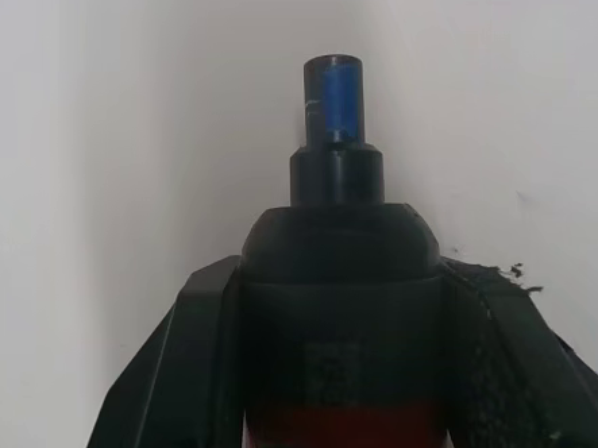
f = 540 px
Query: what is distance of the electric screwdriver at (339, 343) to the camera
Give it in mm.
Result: Approximately 77 millimeters.
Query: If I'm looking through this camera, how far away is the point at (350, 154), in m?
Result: Approximately 0.087 meters.
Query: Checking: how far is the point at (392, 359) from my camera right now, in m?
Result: Approximately 0.077 meters.
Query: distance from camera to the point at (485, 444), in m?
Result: Approximately 0.072 meters.
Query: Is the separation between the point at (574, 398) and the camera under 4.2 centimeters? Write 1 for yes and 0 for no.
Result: 0
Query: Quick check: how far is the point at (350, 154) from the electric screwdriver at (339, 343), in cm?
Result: Approximately 3.0 centimeters.
